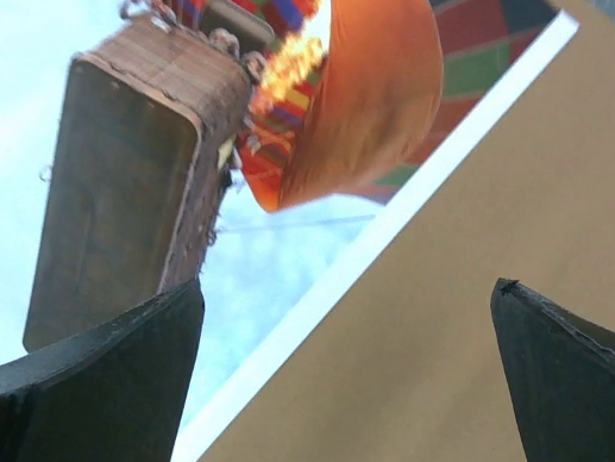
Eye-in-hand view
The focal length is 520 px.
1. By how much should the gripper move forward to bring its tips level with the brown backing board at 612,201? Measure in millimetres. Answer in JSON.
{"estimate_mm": 147}
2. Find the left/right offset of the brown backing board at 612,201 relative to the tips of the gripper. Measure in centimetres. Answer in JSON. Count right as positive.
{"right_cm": 17.2}
